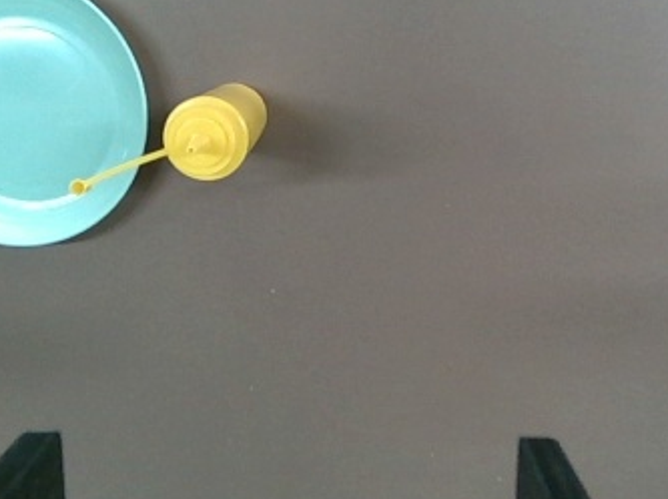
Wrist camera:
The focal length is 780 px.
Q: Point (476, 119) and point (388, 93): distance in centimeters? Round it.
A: approx. 7 cm
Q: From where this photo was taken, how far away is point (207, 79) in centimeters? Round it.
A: approx. 56 cm
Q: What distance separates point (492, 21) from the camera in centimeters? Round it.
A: approx. 54 cm
